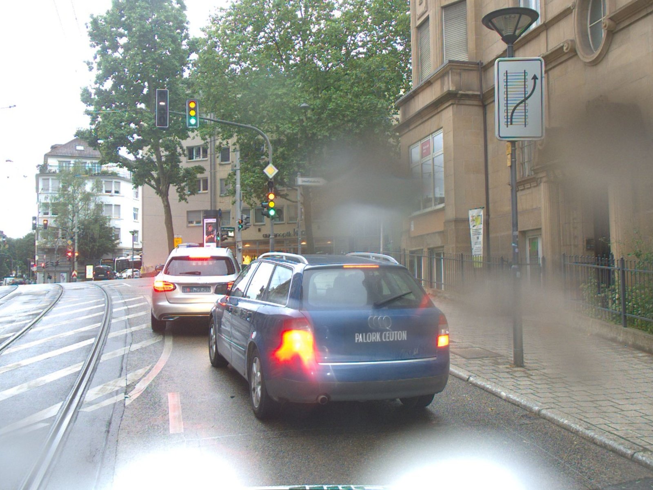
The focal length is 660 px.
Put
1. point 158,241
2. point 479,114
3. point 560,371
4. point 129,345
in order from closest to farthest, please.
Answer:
point 560,371, point 129,345, point 479,114, point 158,241

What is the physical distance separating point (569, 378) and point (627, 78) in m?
7.77

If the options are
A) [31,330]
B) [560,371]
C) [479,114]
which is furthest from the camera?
[479,114]

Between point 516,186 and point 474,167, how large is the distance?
170 cm

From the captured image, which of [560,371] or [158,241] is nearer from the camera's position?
[560,371]

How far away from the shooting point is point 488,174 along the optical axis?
59.9 ft

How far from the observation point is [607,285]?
10.8 meters

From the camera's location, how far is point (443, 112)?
61.7 feet

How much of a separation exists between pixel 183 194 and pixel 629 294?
150ft

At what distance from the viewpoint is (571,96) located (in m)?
14.7

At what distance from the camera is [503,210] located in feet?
57.9

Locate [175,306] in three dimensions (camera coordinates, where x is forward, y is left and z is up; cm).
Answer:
(1111, 257, -99)

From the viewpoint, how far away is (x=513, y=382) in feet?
24.5

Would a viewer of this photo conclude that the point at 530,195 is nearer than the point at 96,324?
No

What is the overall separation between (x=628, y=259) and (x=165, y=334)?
7.57 metres

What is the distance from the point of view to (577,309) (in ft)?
39.0

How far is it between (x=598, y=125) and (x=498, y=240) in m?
5.53

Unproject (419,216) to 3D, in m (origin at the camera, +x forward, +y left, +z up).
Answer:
(20.63, -2.90, 0.84)

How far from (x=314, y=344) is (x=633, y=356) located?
5.36m

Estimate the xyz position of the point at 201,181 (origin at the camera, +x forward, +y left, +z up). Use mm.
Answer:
(63329, 12101, 5878)

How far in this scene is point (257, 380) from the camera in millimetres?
6226

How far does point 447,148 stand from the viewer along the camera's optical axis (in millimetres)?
18510

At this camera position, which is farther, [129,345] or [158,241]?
[158,241]
